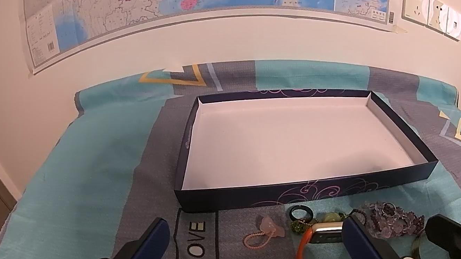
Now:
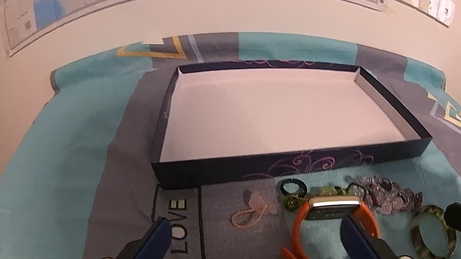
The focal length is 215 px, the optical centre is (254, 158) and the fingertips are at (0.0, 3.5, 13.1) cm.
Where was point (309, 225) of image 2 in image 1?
[313, 247]
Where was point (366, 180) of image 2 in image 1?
[369, 205]
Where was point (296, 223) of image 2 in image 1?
[300, 245]
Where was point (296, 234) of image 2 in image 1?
[300, 255]
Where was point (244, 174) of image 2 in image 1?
[256, 201]
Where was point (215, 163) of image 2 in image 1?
[231, 192]
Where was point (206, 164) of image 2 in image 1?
[223, 193]
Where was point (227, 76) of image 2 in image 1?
[244, 105]
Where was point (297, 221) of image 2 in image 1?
[302, 244]
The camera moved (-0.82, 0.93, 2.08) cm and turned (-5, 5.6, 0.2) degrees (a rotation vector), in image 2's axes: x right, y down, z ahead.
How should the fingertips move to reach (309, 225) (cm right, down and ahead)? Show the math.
In image 1: (313, 247)
Lens distortion: too large to triangulate
Estimated depth ≈ 15.3 cm
Right of the camera ≈ 4.2 cm
Down from the camera ≈ 5.1 cm
From the fingertips = (right, down, depth) - fingertips = (4.2, 5.1, 15.3) - (0.0, 3.5, 13.1) = (4.2, 1.6, 2.2) cm
Would closing now pinch that exact spot? no
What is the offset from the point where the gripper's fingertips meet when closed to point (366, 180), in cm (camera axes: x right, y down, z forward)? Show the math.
In image 1: (369, 205)
Lens distortion: too large to triangulate
Estimated depth ≈ 17.5 cm
Right of the camera ≈ 10.1 cm
Down from the camera ≈ 2.0 cm
From the fingertips = (right, down, depth) - fingertips = (10.1, 2.0, 17.5) - (0.0, 3.5, 13.1) = (10.1, -1.5, 4.4) cm
Would closing now pinch that exact spot? no
